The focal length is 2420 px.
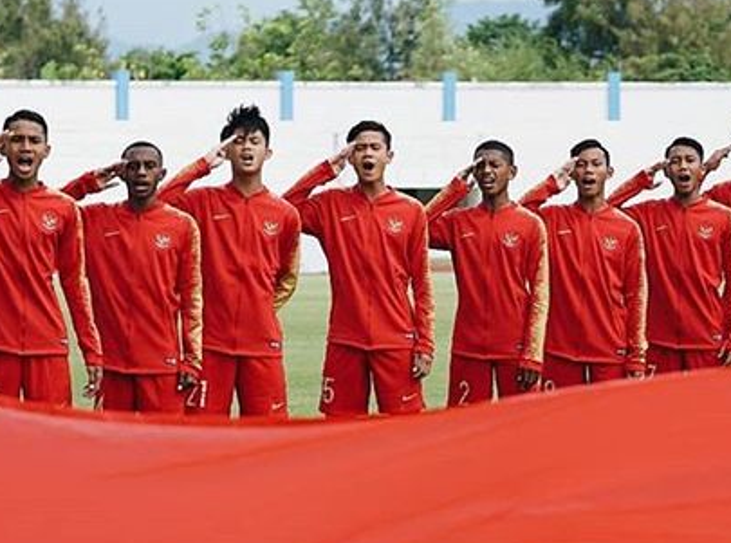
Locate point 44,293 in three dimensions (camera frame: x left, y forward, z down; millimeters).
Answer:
(1263, 9553, 85)

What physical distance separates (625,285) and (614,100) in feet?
131

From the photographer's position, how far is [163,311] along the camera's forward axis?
32.4 ft

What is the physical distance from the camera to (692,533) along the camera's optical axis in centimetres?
486

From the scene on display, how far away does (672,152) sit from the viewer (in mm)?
10281

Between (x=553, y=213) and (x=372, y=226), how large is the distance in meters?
0.85

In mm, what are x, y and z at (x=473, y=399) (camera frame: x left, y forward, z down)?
(-452, 10111, 535)

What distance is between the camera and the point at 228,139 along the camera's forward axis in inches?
395

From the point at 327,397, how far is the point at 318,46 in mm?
58049

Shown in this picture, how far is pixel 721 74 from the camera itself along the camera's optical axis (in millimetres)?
66839

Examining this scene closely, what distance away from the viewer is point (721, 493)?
4872 mm

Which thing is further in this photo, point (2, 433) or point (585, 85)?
point (585, 85)

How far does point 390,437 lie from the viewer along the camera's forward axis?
5.14 meters

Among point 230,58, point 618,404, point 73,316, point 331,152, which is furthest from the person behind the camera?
point 230,58

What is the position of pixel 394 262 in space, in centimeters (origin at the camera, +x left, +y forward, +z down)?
(-12, 1017, -4)

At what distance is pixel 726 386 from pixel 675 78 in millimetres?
59318

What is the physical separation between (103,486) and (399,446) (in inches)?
26.1

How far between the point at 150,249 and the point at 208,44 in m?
58.2

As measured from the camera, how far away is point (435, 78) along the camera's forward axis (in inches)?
2590

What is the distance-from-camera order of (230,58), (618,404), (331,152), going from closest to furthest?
(618,404) < (331,152) < (230,58)

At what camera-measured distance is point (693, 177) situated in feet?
33.9

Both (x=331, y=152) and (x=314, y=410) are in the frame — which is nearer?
(x=314, y=410)

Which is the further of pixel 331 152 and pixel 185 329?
pixel 331 152
